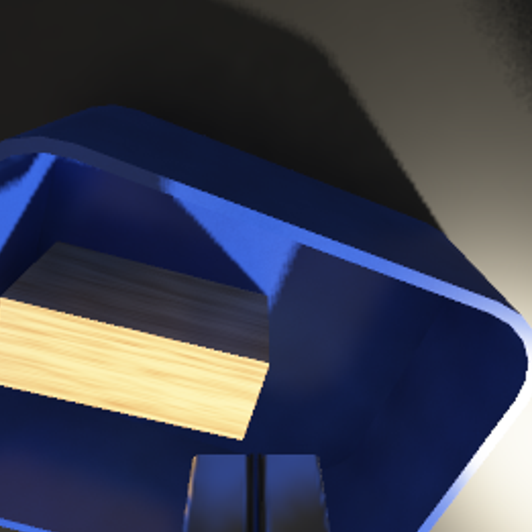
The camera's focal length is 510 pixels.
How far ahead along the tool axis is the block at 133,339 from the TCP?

That'd be 0.046 metres.

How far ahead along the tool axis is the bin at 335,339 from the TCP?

That'd be 0.092 metres.

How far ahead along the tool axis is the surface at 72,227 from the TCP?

That'd be 0.092 metres.

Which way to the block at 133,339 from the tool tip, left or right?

Hmm, left.

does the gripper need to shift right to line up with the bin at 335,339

yes

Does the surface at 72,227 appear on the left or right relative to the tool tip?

The surface at 72,227? left.

